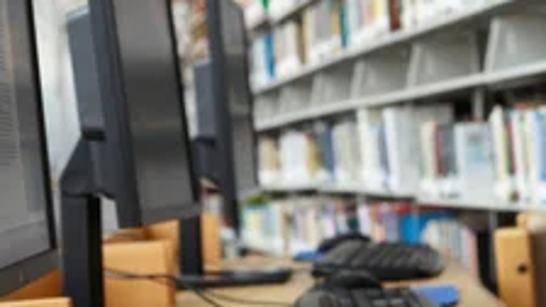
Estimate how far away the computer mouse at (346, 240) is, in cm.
317.4
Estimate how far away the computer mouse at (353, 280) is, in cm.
211.5
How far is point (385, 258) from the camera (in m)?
2.51
